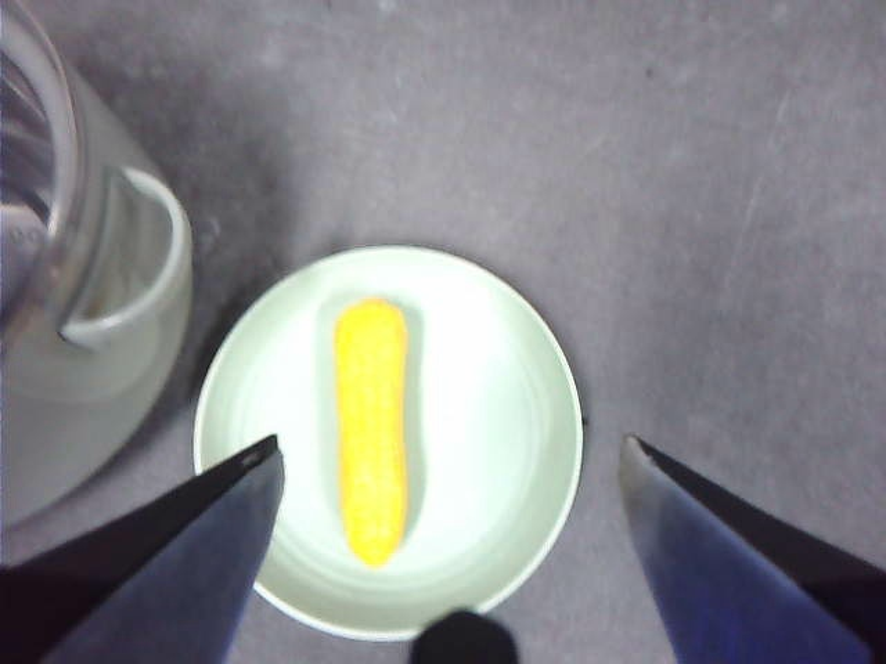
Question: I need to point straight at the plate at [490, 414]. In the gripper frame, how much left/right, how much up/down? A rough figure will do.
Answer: 2 cm right / 10 cm down

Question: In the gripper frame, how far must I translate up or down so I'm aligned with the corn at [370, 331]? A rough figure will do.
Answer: 5 cm down

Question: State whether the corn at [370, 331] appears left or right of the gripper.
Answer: Left

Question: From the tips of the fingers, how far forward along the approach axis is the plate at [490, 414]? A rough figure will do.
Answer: Around 19 cm

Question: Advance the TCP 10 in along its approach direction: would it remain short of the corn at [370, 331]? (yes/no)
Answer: No

